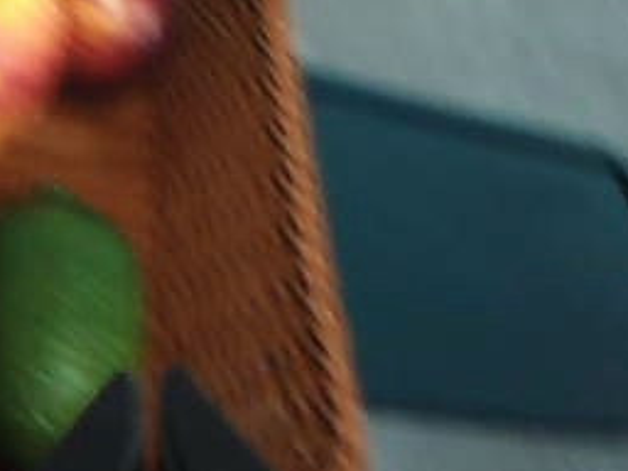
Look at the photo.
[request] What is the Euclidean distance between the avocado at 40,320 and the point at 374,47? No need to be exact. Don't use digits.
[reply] Two hundred ninety-nine millimetres
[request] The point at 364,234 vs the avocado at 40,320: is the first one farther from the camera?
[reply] Yes
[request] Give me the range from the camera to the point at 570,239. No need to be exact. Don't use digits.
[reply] Five hundred forty-two millimetres
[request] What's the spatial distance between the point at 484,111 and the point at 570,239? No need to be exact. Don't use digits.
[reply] Seventy-four millimetres
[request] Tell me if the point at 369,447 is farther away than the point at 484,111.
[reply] No
